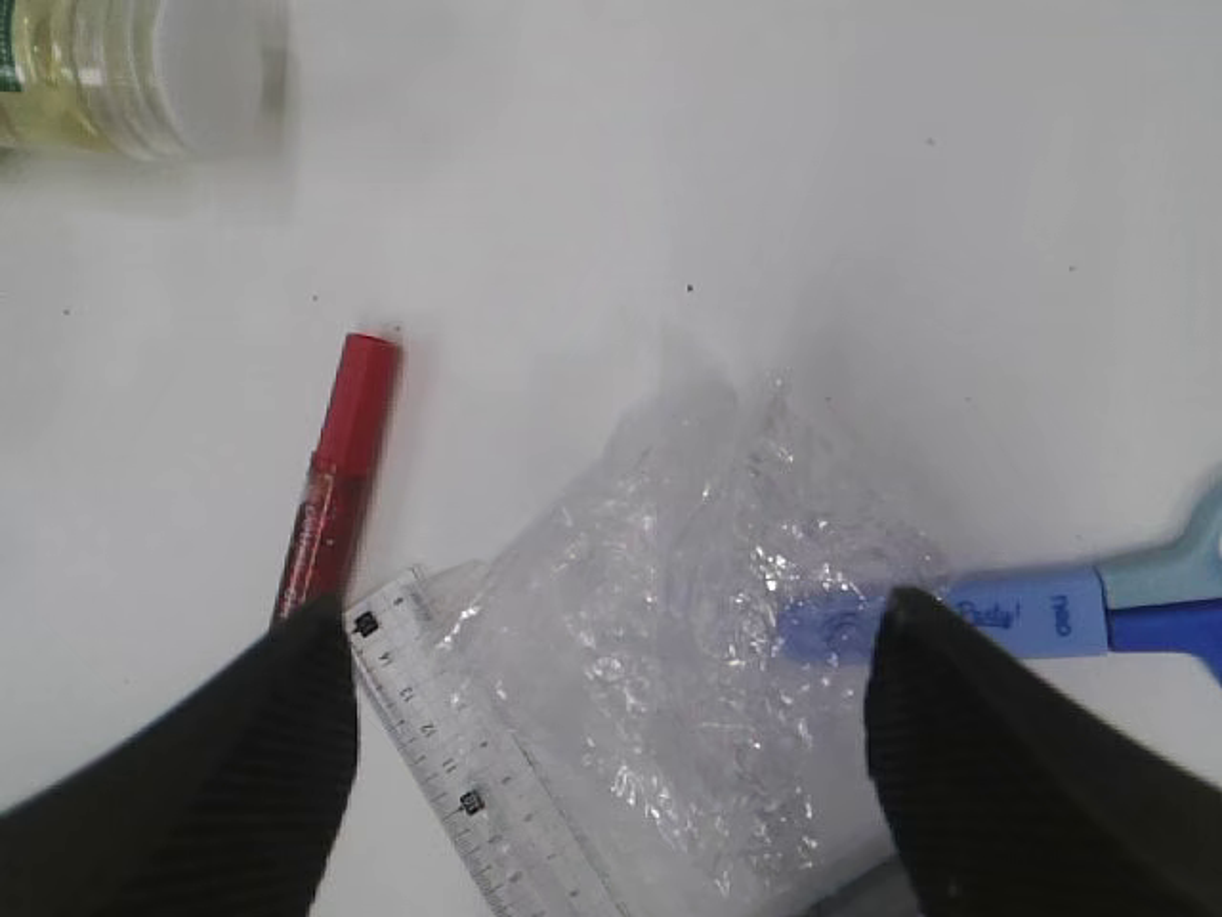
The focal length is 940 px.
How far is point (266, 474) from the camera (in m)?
0.235
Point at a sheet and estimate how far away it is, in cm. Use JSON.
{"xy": [705, 629], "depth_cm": 21.8}
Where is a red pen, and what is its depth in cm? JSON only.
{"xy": [335, 488], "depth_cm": 22.0}
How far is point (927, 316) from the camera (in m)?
0.203
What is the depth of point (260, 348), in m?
0.233
